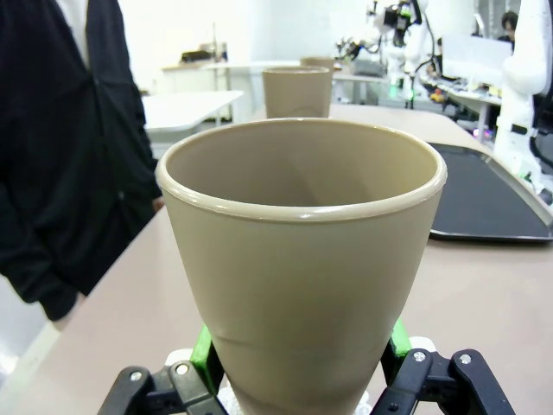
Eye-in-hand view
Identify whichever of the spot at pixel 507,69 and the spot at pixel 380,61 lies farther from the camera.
The spot at pixel 380,61.
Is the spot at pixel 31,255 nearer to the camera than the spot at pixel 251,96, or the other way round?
The spot at pixel 31,255.
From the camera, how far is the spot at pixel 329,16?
161.5 inches.
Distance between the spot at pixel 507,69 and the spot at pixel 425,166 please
35.9 inches.
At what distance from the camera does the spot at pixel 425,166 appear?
3.4 inches.
